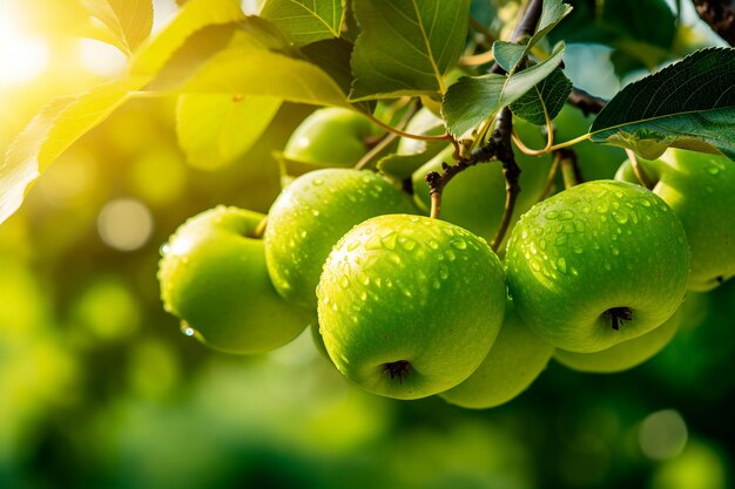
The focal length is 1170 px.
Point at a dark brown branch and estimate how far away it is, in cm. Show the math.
Location: (506, 171)
Edges: (497, 250), (506, 107)
Size in the image = sqrt((506 - 497)^2 + (250 - 107)^2) = 143 px
Actual size: about 6.8 cm
Distance from the camera = focal length * actual size / size in the image = 1170 * 6.8 / 143 = 55.6 cm
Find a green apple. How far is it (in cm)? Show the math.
Location: (409, 304)
Edges: (326, 348), (496, 257)
Size in the image = sqrt((496 - 326)^2 + (348 - 257)^2) = 193 px
Actual size: about 8.0 cm
Distance from the camera = focal length * actual size / size in the image = 1170 * 8.0 / 193 = 48.5 cm
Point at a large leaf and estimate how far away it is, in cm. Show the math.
Location: (265, 81)
Edges: (177, 87), (343, 92)
Size in the image = sqrt((343 - 177)^2 + (92 - 87)^2) = 166 px
Actual size: about 6.7 cm
Distance from the camera = focal length * actual size / size in the image = 1170 * 6.7 / 166 = 47.2 cm
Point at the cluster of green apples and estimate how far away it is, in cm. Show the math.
Location: (450, 269)
Edges: (159, 273), (732, 259)
Size in the image = sqrt((732 - 159)^2 + (273 - 259)^2) = 573 px
Actual size: about 25.3 cm
Distance from the camera = focal length * actual size / size in the image = 1170 * 25.3 / 573 = 51.7 cm
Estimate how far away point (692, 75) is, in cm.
51.1
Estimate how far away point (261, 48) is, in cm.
45.9
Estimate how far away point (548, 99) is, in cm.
52.9
